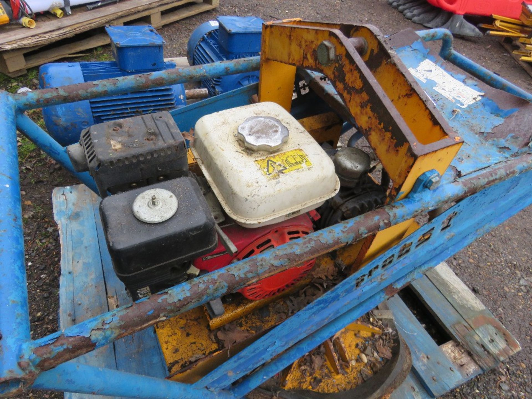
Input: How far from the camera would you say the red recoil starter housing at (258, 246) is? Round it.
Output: 31 in
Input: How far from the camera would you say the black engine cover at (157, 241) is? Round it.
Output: 26 in
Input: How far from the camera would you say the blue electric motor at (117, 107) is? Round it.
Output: 51 in
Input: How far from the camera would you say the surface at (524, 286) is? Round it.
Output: 55 in
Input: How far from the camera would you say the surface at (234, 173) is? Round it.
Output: 29 in
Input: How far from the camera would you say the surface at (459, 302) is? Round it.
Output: 49 in
